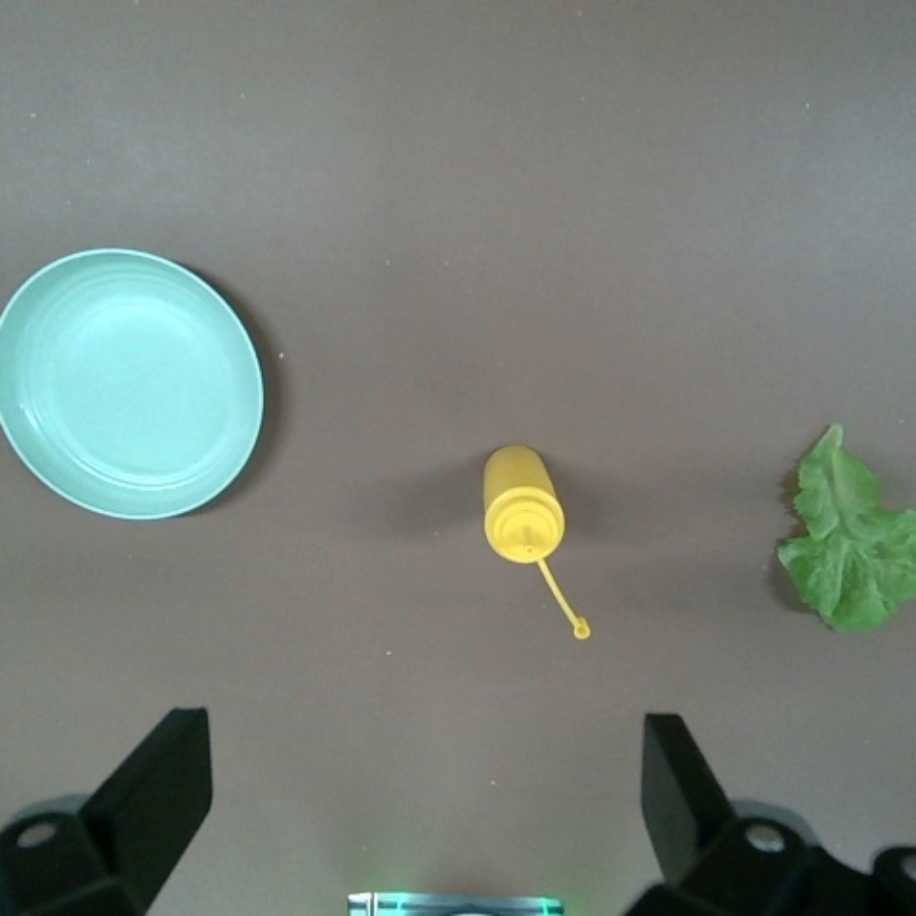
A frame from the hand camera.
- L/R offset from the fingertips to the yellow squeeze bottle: Right 1.5 inches
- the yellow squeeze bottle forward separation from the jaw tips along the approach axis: 10.5 inches
